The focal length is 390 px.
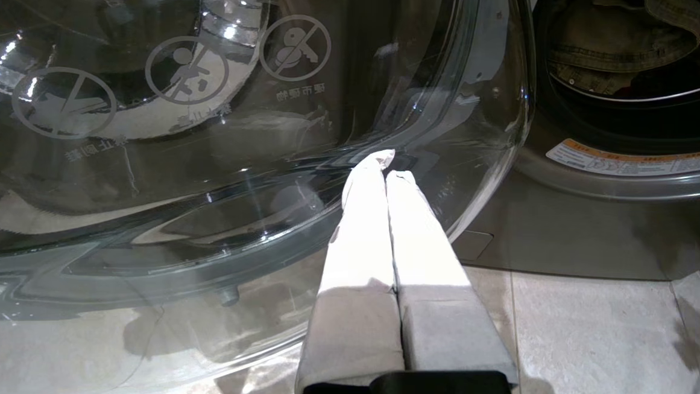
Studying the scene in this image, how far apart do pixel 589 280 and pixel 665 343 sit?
16.3cm

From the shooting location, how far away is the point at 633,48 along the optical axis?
557 millimetres

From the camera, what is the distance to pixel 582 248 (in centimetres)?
69.1

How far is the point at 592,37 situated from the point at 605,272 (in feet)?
1.480

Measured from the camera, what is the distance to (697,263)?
72.3cm

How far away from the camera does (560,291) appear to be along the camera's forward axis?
78.2cm

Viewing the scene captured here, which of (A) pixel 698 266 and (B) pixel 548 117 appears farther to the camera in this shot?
(A) pixel 698 266

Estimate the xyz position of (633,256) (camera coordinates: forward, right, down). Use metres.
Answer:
(0.707, 0.515, 0.109)

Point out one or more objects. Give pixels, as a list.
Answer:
- open glass door [203,161]

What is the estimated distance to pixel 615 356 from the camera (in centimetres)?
71.4

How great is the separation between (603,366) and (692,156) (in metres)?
0.404

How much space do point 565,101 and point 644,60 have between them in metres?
0.194

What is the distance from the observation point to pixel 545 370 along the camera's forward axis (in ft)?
2.282

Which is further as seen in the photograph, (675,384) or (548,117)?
(675,384)

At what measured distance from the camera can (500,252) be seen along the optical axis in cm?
72.6

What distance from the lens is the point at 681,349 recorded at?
724mm

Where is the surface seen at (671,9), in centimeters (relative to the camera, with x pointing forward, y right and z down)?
(51.0, 41.8, -24.4)
